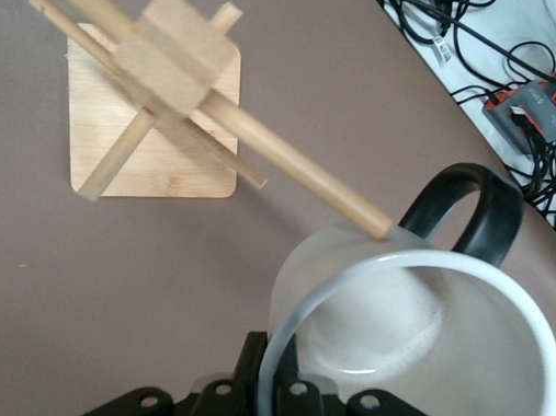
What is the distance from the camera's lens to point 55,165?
41.9 cm

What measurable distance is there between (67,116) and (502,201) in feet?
1.310

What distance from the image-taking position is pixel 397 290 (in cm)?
20.7

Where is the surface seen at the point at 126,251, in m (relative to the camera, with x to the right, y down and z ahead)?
(-0.158, 0.045, 0.451)

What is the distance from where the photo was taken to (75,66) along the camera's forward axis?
401 millimetres

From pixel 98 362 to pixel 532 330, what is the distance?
1.468ft

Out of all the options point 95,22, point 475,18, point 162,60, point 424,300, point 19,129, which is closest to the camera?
point 162,60

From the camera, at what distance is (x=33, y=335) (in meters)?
0.439

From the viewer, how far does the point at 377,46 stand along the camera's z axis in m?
0.492

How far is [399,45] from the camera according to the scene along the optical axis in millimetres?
499

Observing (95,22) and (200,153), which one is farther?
(200,153)

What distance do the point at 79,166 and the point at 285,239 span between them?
0.752ft

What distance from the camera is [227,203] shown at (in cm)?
47.3

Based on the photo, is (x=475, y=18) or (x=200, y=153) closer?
(x=200, y=153)

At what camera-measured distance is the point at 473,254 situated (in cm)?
13.5

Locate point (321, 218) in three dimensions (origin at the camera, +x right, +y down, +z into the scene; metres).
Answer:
(0.053, 0.013, 0.508)

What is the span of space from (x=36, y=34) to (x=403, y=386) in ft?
1.383

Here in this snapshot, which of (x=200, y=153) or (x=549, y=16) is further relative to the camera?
(x=549, y=16)

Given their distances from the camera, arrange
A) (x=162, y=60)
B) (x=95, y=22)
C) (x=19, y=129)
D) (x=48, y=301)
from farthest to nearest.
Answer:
(x=48, y=301), (x=19, y=129), (x=95, y=22), (x=162, y=60)

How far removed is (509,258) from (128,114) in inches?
21.34

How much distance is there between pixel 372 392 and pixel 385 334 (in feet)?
0.344

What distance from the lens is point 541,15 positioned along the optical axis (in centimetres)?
55.5

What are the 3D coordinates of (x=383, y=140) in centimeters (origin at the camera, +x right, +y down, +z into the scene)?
(12.9, -8.2, 51.5)
